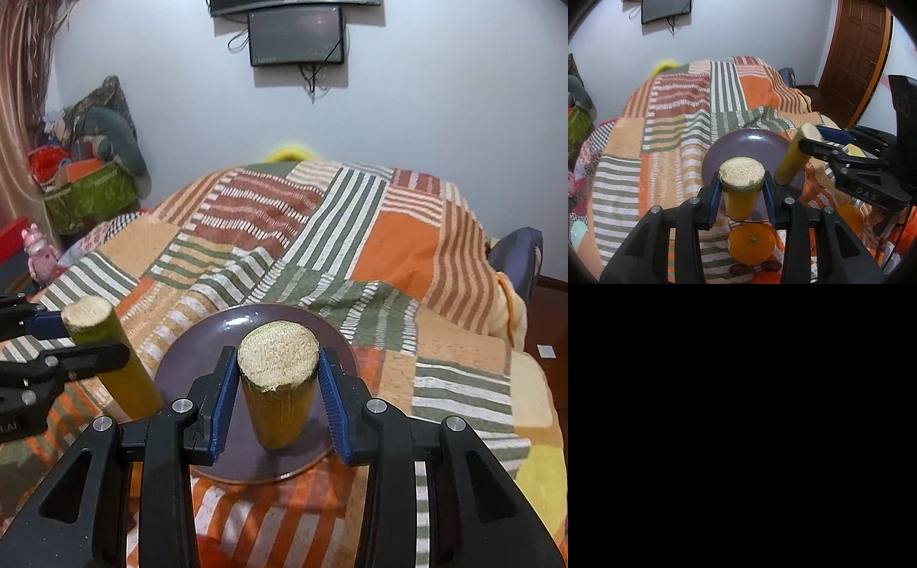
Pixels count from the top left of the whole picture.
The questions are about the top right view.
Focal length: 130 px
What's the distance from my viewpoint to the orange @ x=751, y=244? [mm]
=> 127 millimetres
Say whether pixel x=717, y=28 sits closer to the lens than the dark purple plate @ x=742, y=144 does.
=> no
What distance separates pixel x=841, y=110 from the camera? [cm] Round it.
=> 160 centimetres
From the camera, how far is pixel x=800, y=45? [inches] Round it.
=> 50 inches
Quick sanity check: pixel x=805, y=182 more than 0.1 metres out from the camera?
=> yes
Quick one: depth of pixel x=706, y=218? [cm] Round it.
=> 6 centimetres
